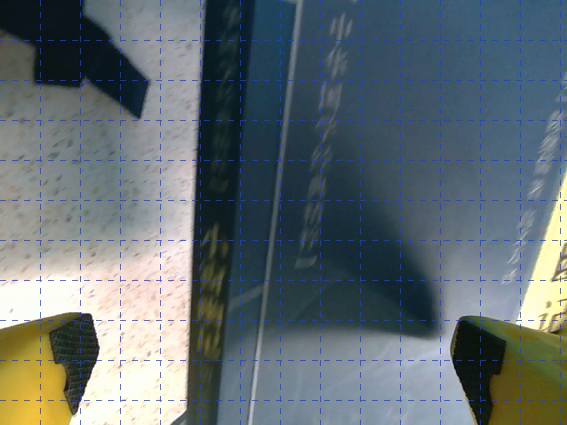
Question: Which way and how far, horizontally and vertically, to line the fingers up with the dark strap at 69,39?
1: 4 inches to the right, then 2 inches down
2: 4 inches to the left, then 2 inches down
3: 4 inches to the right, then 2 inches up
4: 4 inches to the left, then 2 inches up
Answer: 4

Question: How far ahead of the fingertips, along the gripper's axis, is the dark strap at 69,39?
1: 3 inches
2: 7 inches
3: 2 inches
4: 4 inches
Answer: 4

